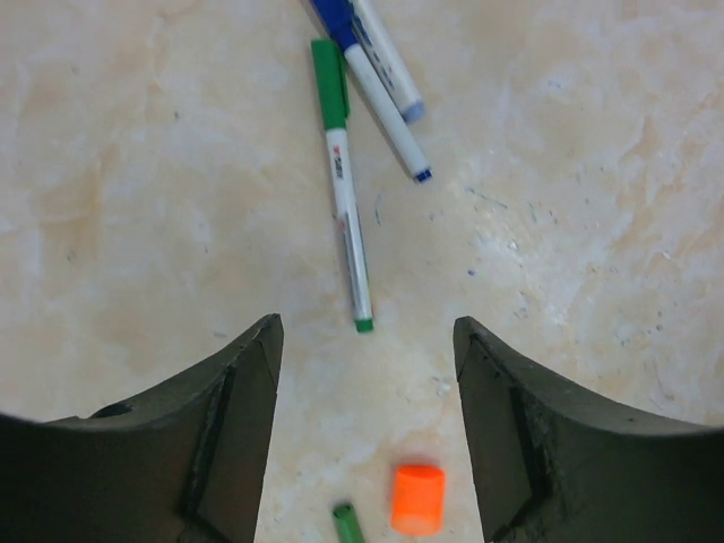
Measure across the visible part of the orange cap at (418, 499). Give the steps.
Actual span ≈ 2.8 cm
Endpoints: (390, 499), (444, 499)
Span in the image = 444 - 390 = 54 px
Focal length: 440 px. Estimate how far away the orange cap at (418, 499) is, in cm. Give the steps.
Depth = focal length * actual span / span in the image = 440 * 2.8 / 54 = 22.8 cm
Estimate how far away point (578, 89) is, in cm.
22.2
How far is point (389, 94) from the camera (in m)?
0.212
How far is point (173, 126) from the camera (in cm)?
21.5
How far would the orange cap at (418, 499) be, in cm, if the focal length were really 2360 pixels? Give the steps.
Depth = focal length * actual span / span in the image = 2360 * 2.8 / 54 = 122.4 cm
